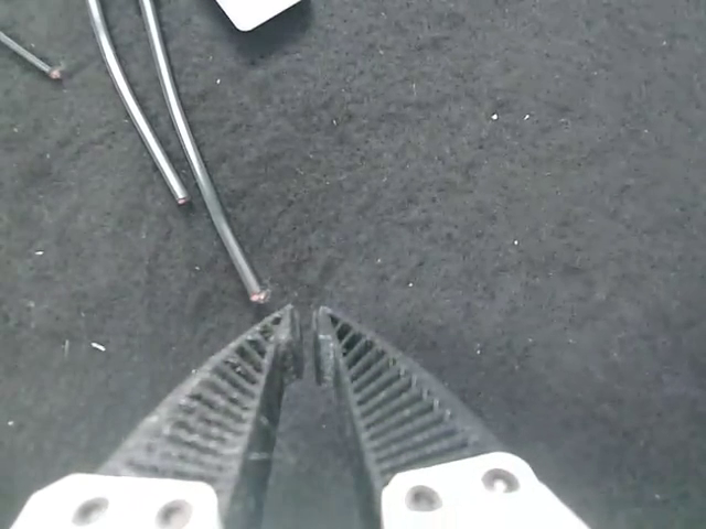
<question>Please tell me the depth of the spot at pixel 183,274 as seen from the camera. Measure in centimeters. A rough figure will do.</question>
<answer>16 cm</answer>
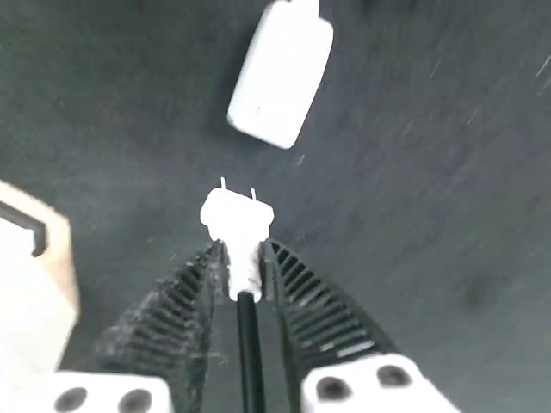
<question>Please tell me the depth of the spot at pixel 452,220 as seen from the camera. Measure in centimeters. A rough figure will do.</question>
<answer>23 cm</answer>
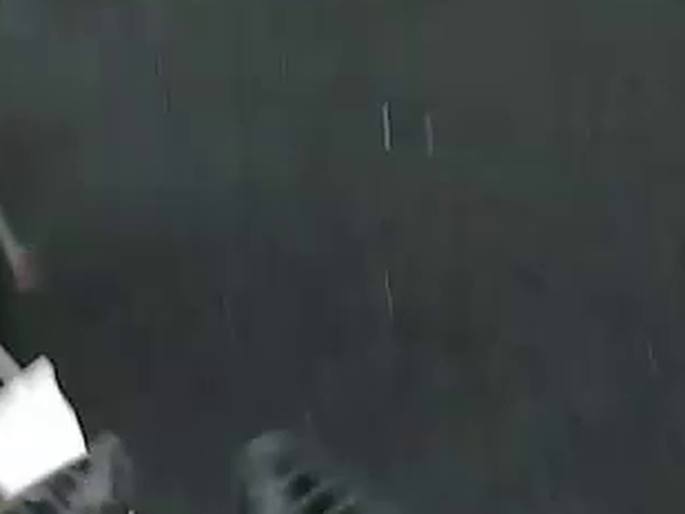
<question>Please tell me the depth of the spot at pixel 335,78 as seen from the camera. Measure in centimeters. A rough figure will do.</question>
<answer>24 cm</answer>
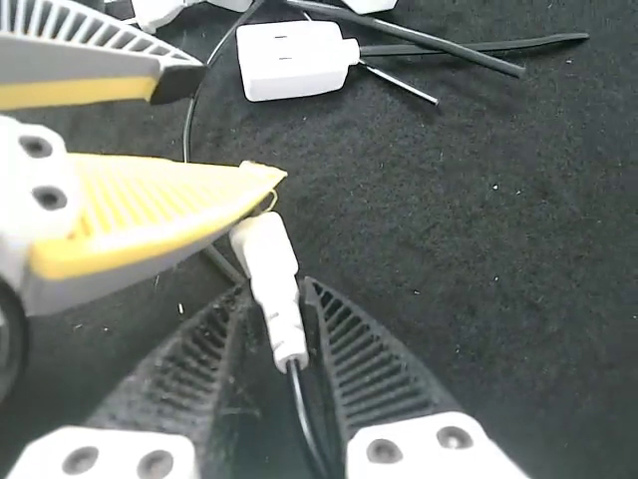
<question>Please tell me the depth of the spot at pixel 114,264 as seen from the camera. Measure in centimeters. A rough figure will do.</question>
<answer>8 cm</answer>
